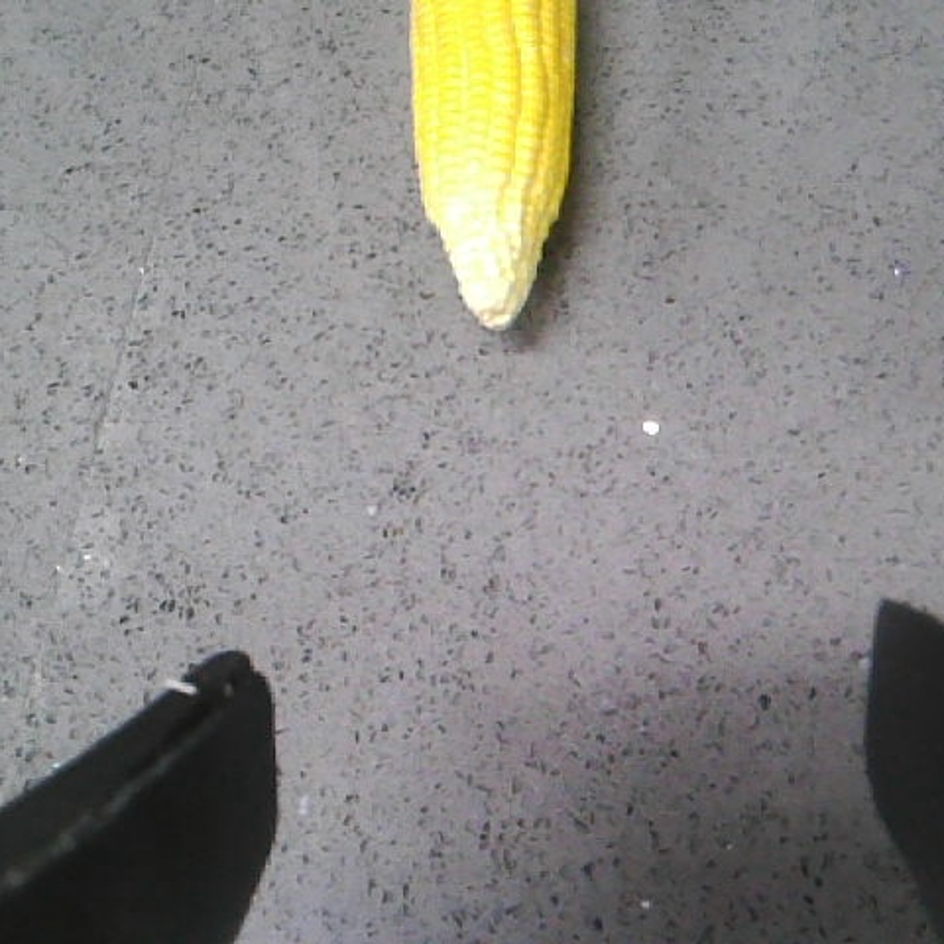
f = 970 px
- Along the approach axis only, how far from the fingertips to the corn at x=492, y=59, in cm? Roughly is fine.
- About 18 cm.
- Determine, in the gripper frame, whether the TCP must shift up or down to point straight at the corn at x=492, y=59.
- Go up.
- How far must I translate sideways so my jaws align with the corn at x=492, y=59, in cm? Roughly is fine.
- My estimate is 2 cm to the left.
